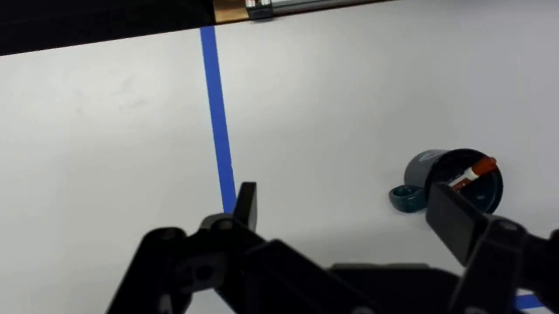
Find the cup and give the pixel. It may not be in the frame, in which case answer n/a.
(419, 170)
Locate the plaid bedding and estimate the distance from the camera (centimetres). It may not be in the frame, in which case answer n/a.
n/a
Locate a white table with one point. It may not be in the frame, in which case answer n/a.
(108, 131)
